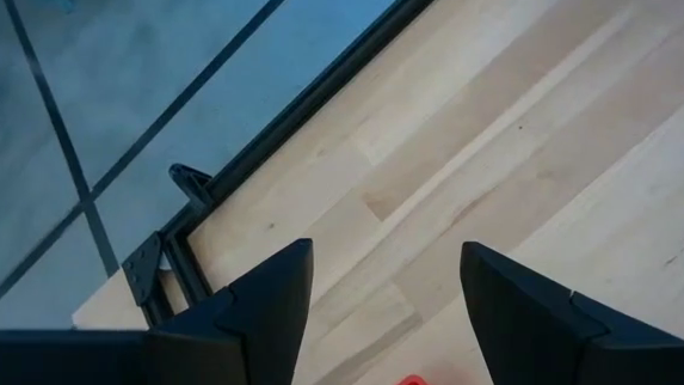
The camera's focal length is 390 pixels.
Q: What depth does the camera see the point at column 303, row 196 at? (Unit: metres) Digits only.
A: 0.41
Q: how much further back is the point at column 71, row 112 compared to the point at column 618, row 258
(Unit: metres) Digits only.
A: 1.88
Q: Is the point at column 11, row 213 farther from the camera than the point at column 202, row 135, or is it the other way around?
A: point at column 11, row 213
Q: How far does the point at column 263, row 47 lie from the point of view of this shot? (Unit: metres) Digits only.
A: 1.71
